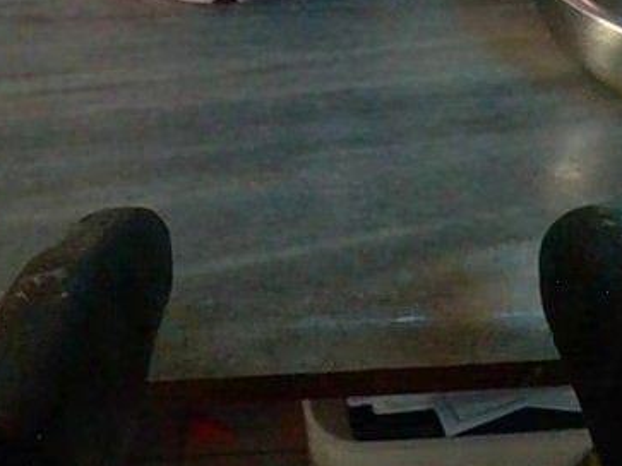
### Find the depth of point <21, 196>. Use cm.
15.8

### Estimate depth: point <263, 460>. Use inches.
31.6

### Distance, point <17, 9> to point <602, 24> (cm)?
16.6

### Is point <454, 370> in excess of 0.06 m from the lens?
Yes.

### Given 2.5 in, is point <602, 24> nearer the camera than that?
No.

